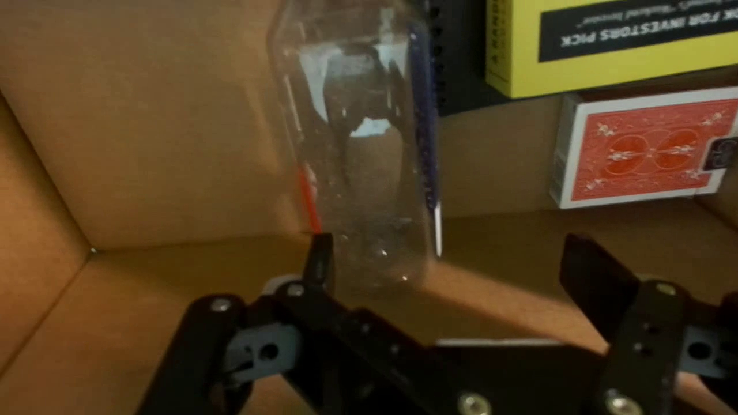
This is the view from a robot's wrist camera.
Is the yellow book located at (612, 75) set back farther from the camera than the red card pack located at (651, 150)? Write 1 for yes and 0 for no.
0
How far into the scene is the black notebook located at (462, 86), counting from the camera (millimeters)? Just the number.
210
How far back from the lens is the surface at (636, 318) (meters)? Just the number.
0.096
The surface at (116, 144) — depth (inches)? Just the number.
9.0
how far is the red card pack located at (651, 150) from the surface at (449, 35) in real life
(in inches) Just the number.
5.1
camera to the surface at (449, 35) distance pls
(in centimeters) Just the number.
19.7
